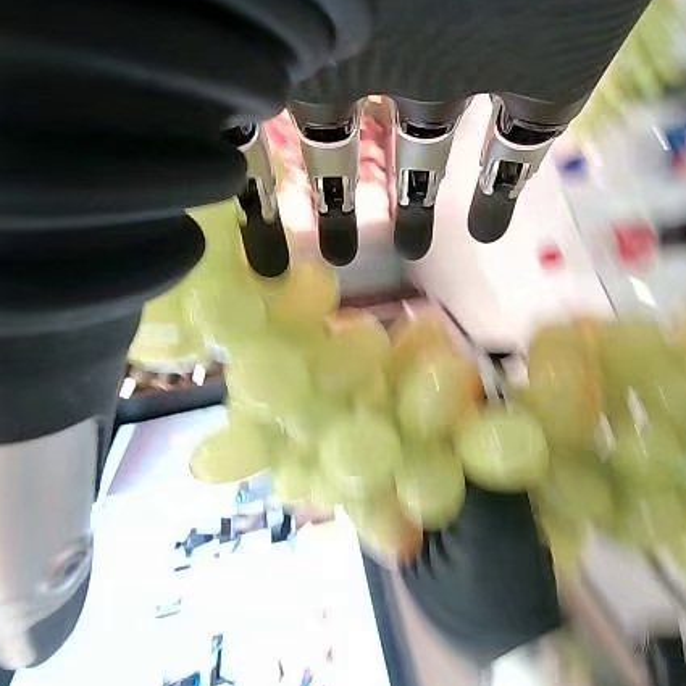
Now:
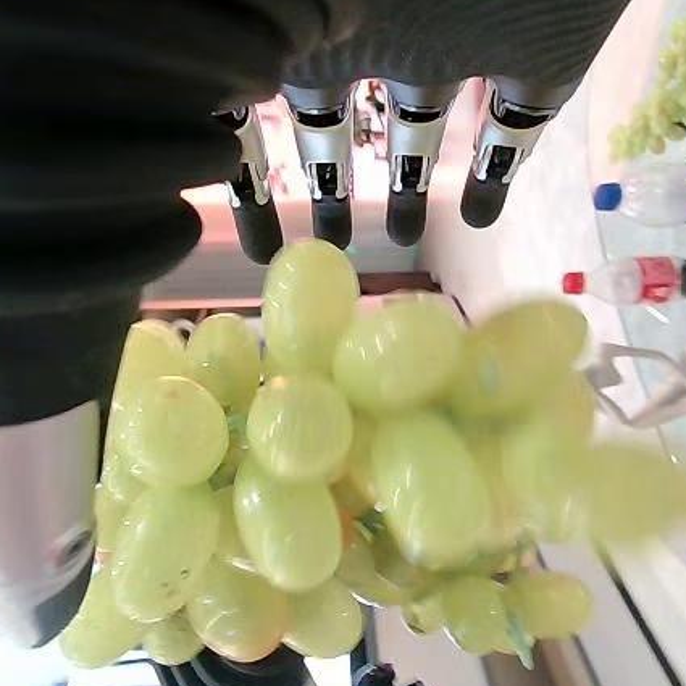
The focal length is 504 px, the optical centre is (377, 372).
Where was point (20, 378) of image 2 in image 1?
on the gripper
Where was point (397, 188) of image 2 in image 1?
moved
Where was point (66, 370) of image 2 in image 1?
on the gripper
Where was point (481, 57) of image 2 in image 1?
on the gripper
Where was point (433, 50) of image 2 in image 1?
on the gripper
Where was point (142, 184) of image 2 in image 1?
on the gripper
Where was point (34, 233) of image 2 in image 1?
on the gripper
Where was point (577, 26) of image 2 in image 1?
on the gripper
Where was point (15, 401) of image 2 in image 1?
on the gripper
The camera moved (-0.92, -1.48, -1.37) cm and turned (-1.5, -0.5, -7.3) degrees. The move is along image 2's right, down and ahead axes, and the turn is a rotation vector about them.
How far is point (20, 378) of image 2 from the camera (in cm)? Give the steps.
Match in image 1: it moves with the camera, so can't triangulate
Estimated depth ≈ 6.0 cm
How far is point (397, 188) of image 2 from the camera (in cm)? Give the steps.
Match in image 1: it moved, so can't triangulate
Estimated depth ≈ 15.8 cm
